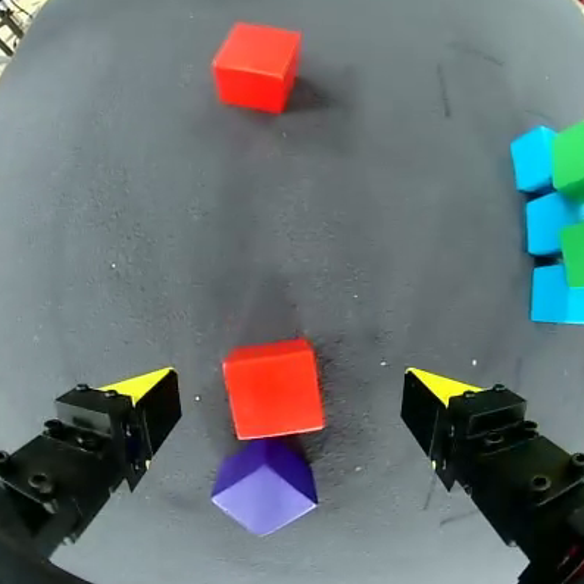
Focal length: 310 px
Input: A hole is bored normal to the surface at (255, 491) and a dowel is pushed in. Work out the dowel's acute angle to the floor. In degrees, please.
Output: approximately 89°
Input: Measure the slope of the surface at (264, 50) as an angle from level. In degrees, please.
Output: approximately 1°
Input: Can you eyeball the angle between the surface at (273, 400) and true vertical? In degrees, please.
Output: approximately 89°
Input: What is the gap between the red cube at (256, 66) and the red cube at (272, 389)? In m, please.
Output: approximately 0.096 metres
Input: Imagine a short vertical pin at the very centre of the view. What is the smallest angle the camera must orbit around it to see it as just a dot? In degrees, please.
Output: approximately 2°
